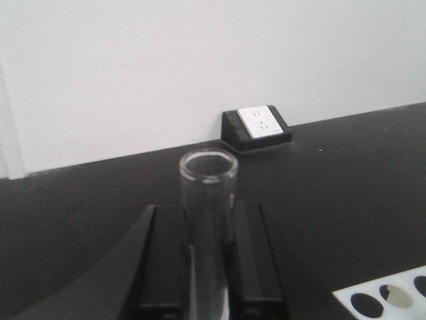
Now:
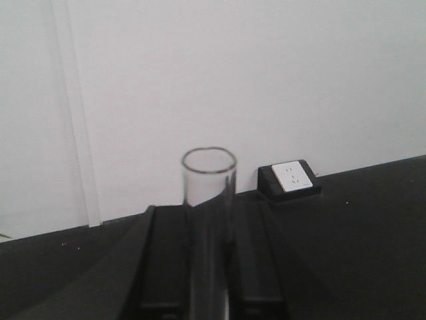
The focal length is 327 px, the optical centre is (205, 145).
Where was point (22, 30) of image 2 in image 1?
out of view
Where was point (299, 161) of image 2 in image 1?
[268, 106]
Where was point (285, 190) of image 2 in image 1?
[253, 136]
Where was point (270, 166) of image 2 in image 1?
[236, 110]
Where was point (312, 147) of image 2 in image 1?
[282, 91]
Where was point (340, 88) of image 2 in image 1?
[314, 22]
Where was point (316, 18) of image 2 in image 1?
out of view
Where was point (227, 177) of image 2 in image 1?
moved
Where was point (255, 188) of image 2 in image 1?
[218, 136]
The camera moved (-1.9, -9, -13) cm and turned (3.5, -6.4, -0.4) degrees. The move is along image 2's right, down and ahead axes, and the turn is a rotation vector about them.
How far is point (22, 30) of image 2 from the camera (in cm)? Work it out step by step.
Same point in image 1: out of view, so can't triangulate
Depth ~ 60.1 cm
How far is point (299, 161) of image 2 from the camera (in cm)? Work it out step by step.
Same point in image 1: (268, 106)
Lens distortion: small
Corrected for the turn = (268, 106) rotated by (-3.5, 6.4, 0.4) degrees = (307, 126)
Shift in y = 126 - 161 = -35 px
Pixels from centre = 126 - 145 = -19 px
Depth = (focal length * move down - pixels from centre * move ahead) / shift = (327 * (-9) - (-19) * (-13)) / (-35) = (-2943 - 247) / (-35) = -3190 / (-35) = 91.1 cm
